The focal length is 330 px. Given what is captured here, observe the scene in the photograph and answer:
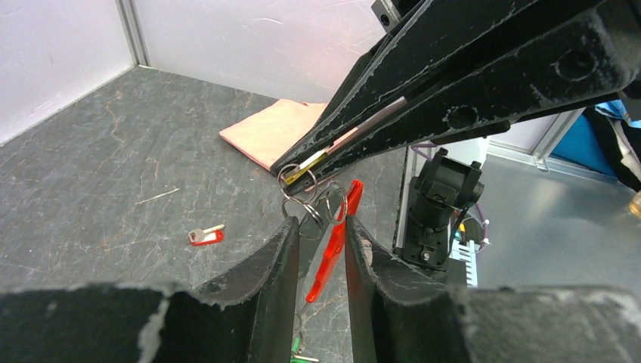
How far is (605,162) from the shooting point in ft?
2.307

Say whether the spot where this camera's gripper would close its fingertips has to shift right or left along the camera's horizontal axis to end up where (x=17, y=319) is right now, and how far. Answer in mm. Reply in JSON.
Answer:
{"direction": "left", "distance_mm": 28}

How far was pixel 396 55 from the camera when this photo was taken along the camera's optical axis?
0.109m

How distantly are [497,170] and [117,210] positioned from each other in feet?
2.373

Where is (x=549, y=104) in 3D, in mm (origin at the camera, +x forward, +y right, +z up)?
(92, 63, 22)

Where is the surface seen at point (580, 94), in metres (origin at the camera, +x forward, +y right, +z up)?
(0.085, 0.067, 0.023)

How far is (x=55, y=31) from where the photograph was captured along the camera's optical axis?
637mm

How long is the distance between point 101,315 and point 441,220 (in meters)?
0.537

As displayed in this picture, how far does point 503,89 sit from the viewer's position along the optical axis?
0.097m

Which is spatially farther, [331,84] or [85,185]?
[331,84]

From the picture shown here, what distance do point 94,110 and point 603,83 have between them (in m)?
0.821

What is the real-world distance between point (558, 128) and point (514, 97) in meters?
0.749

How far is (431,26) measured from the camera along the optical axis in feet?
0.327

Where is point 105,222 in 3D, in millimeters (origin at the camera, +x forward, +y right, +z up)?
(486, -331, -60)

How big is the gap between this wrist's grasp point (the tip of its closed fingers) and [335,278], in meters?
0.341

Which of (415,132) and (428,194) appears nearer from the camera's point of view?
(415,132)

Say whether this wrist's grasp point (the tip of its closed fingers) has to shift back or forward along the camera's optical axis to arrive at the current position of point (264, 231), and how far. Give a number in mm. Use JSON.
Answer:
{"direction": "forward", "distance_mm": 361}

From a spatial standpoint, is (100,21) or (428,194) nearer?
(428,194)

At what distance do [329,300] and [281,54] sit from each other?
568 mm

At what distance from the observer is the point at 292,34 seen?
0.723 m

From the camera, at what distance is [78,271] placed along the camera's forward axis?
16.87 inches

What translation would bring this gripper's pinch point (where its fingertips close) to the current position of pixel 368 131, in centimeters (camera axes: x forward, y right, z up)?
(-2.5, 1.8, 3.8)

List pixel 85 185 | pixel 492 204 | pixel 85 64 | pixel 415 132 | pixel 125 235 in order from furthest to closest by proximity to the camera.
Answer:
pixel 85 64
pixel 492 204
pixel 85 185
pixel 125 235
pixel 415 132

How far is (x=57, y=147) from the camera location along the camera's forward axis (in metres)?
0.583

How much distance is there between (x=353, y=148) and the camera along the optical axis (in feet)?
0.415

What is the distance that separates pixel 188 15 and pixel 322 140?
79.3 centimetres

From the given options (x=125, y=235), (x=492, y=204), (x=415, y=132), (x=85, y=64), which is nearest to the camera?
(x=415, y=132)
